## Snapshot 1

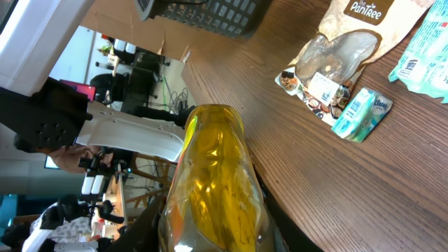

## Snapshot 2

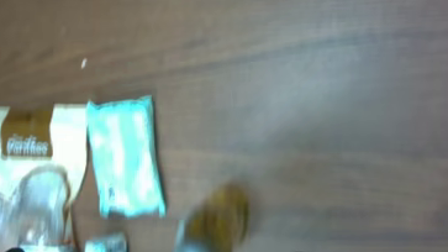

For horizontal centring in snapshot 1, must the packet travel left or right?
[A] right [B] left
[B] left
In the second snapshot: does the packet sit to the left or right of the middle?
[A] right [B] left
[B] left
